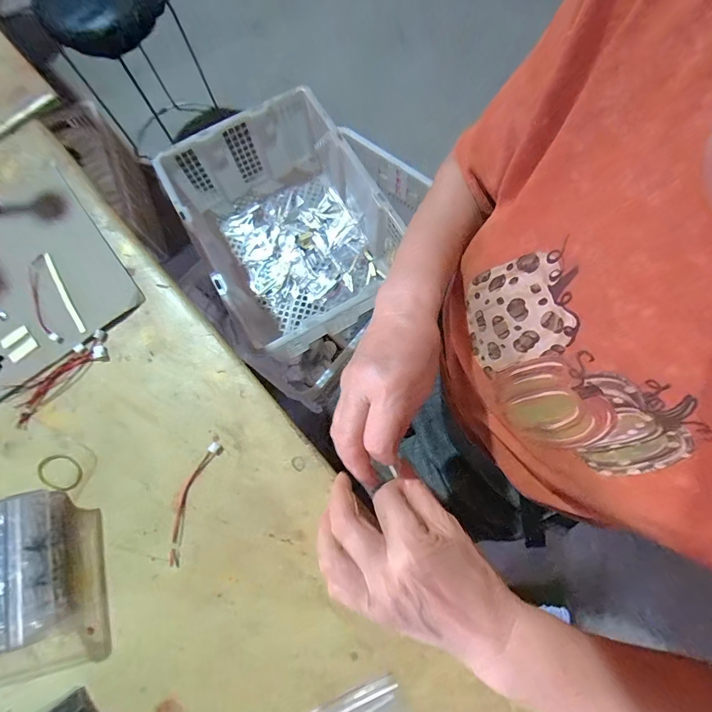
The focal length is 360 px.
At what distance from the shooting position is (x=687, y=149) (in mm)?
168

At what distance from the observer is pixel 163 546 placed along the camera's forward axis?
0.999 ft

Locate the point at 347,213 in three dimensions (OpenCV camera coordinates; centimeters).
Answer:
(-2.0, -32.5, 82.3)

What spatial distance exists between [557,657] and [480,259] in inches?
11.29

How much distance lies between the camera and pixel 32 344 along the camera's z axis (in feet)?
1.157

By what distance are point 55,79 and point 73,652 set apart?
1601mm

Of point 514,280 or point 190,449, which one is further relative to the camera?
point 190,449

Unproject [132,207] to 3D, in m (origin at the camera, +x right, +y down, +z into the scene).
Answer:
(-0.698, -0.463, 1.128)

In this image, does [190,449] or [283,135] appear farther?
[283,135]

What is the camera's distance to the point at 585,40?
0.671ft

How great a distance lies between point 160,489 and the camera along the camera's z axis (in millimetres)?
316

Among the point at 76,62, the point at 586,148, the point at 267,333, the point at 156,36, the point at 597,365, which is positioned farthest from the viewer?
the point at 76,62

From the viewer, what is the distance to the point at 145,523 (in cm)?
31.0

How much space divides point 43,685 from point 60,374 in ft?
0.826

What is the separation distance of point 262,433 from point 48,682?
0.813ft

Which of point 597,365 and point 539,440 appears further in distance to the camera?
point 539,440

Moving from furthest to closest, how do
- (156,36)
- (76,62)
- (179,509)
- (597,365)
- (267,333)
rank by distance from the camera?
(76,62)
(156,36)
(267,333)
(179,509)
(597,365)

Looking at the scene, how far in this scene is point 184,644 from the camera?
0.287 m

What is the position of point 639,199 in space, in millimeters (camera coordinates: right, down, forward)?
(149, -82, 191)

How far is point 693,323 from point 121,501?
0.419m

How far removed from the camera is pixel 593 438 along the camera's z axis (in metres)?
0.260

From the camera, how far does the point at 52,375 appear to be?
0.347 meters

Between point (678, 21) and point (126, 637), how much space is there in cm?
51.8
